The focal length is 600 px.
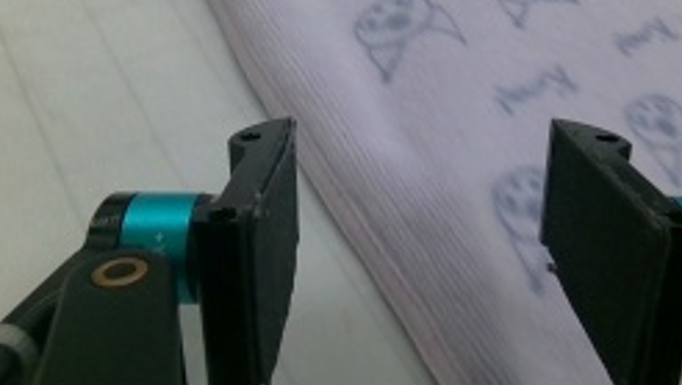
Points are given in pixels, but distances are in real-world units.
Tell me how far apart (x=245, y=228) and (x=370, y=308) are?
0.179 ft

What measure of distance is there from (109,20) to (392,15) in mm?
73

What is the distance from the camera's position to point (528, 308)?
4.05 inches

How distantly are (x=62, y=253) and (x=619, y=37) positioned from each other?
6.29 inches

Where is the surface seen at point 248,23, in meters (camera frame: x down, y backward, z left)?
(-0.042, -0.146, 0.023)

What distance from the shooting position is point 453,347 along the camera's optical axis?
0.323 ft

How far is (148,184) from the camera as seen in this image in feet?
0.409

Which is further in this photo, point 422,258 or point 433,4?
point 433,4

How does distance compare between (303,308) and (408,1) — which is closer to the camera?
(303,308)

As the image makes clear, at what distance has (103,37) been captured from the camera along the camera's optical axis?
0.469ft

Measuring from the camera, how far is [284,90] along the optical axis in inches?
5.07

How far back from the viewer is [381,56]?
0.502ft

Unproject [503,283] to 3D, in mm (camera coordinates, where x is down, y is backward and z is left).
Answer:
(16, -106, -28)

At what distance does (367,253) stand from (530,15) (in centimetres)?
10.0

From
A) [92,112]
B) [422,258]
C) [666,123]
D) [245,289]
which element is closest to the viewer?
[245,289]

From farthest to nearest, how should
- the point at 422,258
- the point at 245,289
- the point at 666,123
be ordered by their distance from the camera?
the point at 666,123
the point at 422,258
the point at 245,289

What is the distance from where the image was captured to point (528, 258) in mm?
112

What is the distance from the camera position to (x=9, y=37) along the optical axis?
0.138 meters

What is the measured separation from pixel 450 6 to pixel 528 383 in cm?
11.0

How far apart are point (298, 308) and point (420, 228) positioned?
28 mm

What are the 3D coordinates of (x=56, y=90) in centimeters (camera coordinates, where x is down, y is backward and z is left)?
(-2.3, -13.3, 6.2)

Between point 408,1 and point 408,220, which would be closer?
point 408,220

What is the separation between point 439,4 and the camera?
0.552 ft
